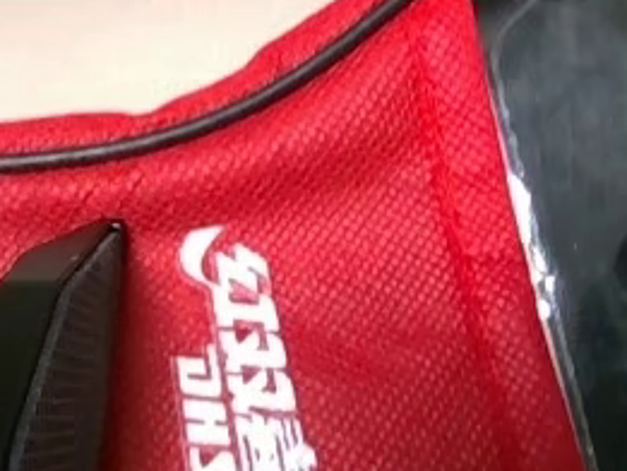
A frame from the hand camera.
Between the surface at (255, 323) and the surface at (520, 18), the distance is 53 millimetres.
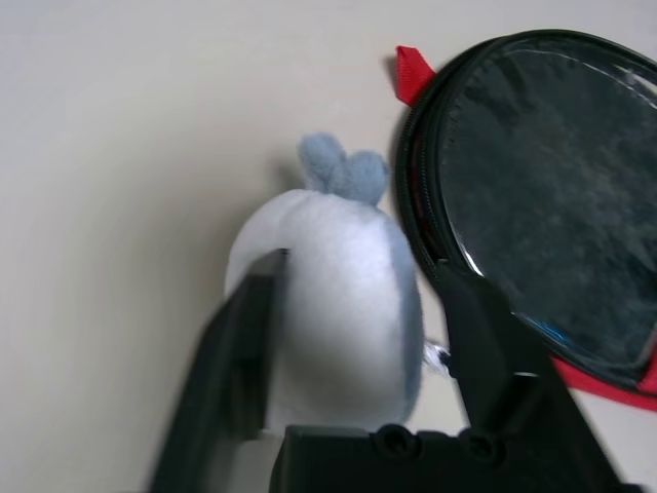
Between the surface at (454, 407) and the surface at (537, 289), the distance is 74 millimetres.
